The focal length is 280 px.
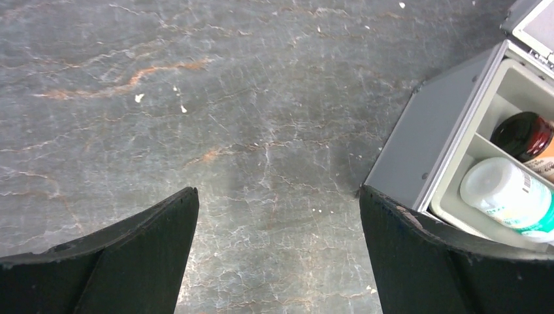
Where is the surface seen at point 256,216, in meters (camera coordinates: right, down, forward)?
(-0.027, 0.064, 0.306)

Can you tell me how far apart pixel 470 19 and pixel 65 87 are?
477mm

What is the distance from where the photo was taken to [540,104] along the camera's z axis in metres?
0.245

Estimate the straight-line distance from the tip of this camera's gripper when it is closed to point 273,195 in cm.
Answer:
16.2

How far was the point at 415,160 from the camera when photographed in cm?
24.9

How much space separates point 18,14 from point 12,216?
20.4cm

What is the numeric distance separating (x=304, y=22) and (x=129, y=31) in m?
0.192

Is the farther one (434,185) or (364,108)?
(364,108)

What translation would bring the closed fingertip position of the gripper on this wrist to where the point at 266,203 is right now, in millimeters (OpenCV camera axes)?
(-14, 31, 159)

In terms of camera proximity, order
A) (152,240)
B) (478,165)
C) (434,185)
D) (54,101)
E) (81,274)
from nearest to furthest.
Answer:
1. (81,274)
2. (152,240)
3. (434,185)
4. (478,165)
5. (54,101)

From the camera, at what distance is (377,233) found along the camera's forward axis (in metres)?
0.119

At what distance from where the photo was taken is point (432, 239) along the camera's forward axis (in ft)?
0.262

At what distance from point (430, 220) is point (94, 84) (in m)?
0.329

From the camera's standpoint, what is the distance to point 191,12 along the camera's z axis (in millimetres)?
308

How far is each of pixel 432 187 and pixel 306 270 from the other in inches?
6.55

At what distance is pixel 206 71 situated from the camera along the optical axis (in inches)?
12.08

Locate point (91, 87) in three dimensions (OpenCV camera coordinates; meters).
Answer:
(-0.197, -0.073, 0.290)

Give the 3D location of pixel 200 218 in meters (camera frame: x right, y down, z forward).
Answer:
(-0.086, 0.064, 0.298)

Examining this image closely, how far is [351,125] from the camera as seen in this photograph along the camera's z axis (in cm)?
32.5

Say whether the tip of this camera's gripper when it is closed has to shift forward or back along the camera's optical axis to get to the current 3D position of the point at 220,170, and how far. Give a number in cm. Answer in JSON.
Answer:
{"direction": "forward", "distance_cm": 15.4}

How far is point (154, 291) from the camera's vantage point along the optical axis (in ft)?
0.316

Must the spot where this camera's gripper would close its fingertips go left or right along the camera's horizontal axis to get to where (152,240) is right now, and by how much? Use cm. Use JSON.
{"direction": "left", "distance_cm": 4.1}

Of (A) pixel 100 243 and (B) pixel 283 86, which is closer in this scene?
(A) pixel 100 243

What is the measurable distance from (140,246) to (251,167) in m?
0.222

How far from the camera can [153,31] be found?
0.989 ft

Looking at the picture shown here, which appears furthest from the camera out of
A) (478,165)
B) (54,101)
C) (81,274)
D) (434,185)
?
(54,101)
